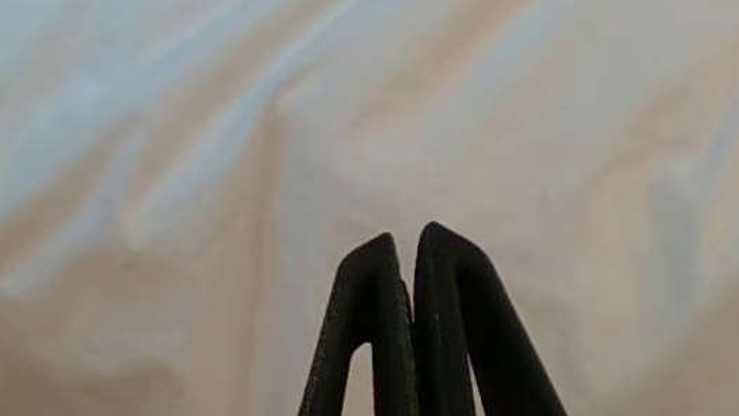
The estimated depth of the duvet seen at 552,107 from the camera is 47.4 centimetres.
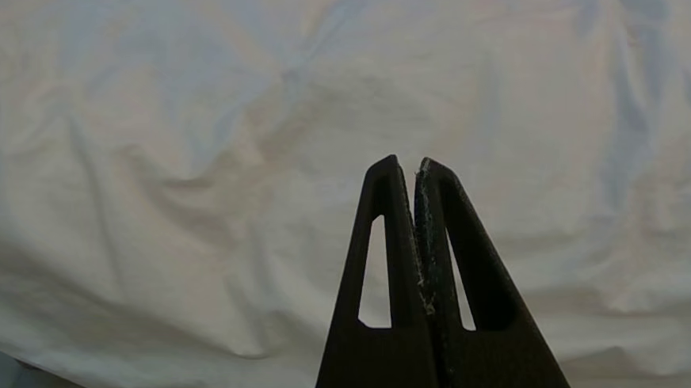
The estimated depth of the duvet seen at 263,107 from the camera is 44.7 centimetres.
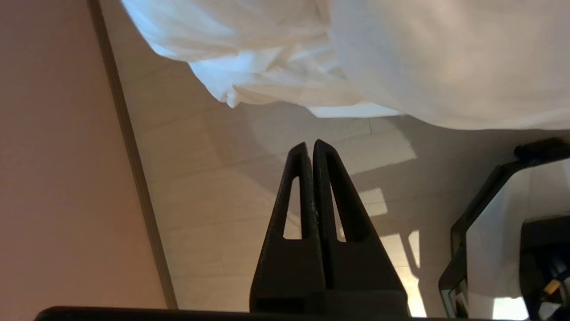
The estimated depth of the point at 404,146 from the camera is 80.8 centimetres.
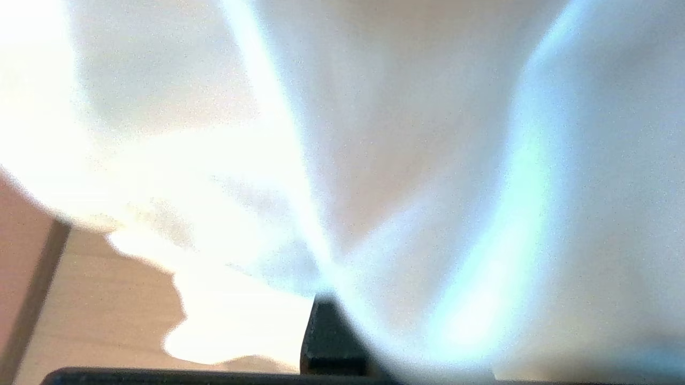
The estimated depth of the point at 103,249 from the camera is 90.0 centimetres.
